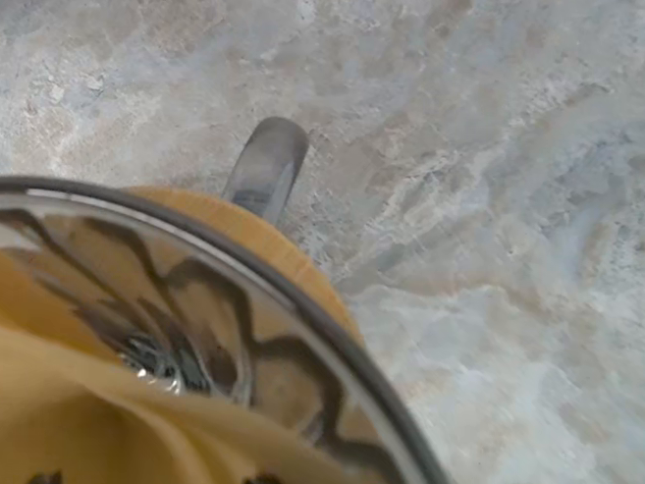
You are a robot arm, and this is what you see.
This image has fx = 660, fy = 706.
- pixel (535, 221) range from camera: 259 mm
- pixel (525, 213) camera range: 258 mm
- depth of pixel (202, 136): 249 mm
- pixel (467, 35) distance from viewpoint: 254 mm
